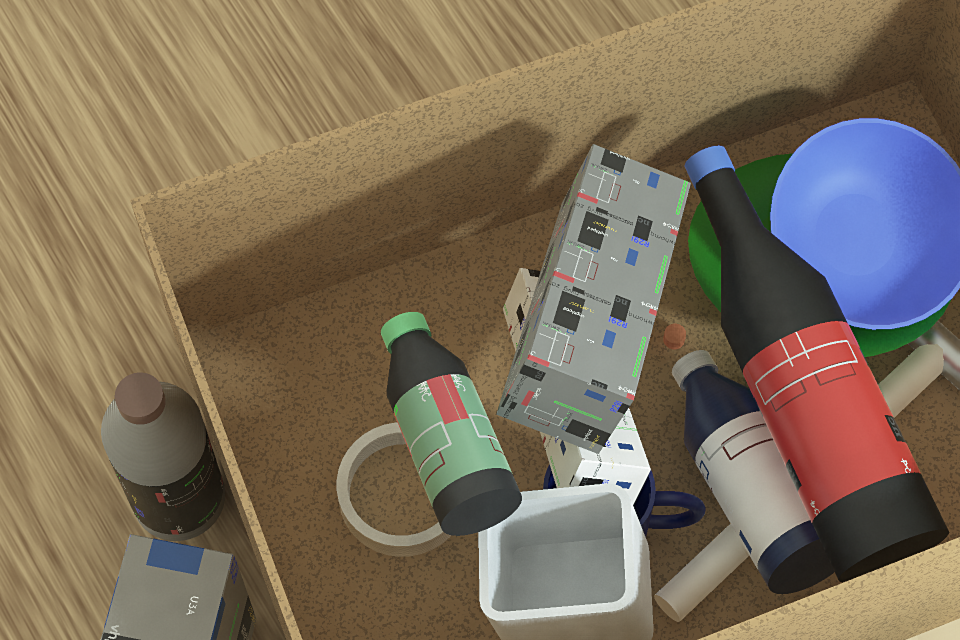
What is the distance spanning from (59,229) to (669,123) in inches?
18.06

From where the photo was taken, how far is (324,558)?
1.499m

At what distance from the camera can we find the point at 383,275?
5.202 ft

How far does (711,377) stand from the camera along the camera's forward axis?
4.891 ft

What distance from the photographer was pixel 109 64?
1.661 m

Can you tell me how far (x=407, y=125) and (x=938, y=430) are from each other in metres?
0.446

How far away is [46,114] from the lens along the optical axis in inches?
64.69

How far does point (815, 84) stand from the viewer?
1.593 metres

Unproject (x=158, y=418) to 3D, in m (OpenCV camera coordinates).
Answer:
(-0.203, 0.062, 1.357)

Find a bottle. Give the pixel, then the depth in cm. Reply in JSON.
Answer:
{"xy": [163, 458], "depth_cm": 137.5}

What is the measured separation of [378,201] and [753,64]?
284 millimetres

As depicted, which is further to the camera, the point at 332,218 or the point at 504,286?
the point at 504,286

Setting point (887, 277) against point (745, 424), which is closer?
point (745, 424)

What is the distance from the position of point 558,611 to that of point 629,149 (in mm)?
403

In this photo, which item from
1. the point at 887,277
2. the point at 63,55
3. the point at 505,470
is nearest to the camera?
the point at 505,470

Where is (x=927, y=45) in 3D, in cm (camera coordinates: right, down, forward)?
(33.3, -20.4, 160.3)

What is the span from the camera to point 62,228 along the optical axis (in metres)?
1.604

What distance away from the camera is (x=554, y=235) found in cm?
143.1
